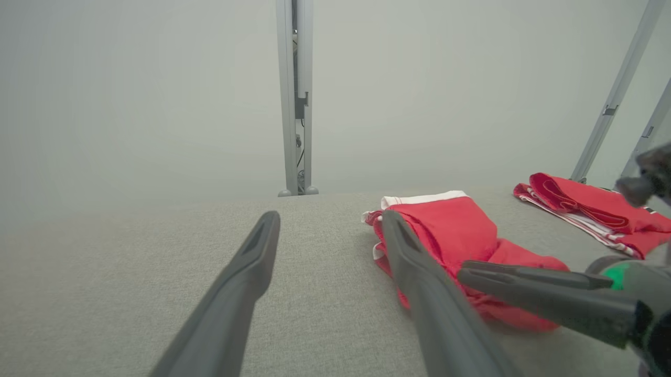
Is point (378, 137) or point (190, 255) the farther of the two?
point (378, 137)

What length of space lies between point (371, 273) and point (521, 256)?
14.5 centimetres

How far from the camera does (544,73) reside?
2.405 feet

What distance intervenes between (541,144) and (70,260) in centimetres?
117.1

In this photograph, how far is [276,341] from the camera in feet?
0.66

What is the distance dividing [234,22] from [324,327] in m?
0.62

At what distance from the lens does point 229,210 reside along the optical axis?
15.38 inches

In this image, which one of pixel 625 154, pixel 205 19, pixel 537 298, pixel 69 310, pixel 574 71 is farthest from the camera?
pixel 625 154

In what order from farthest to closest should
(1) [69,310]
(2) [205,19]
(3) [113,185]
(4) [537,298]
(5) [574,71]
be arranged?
(5) [574,71]
(3) [113,185]
(2) [205,19]
(1) [69,310]
(4) [537,298]

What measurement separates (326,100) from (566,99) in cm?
76.2

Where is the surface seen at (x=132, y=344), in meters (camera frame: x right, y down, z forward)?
(-0.160, 0.114, 0.195)

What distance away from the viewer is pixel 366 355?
195 millimetres

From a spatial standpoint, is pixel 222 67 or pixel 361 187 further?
pixel 361 187

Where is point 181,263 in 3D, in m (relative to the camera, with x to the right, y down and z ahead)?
(-0.169, 0.069, 0.278)

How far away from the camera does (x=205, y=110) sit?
60.6 centimetres

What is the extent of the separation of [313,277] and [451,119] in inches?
26.87

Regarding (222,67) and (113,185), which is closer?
(222,67)

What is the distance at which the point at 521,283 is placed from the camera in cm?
15.1

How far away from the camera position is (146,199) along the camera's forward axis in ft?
2.22

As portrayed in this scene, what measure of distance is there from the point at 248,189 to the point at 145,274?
0.48 meters

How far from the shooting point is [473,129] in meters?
0.78

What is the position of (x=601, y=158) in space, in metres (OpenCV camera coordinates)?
(0.958, -0.148, 0.896)

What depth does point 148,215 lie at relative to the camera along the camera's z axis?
372 millimetres
